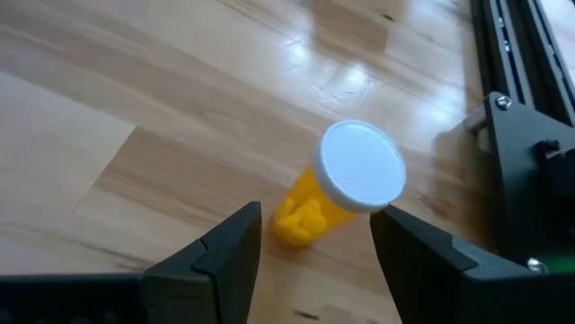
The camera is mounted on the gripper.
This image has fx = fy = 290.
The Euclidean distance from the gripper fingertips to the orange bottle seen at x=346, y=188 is 1.4in.
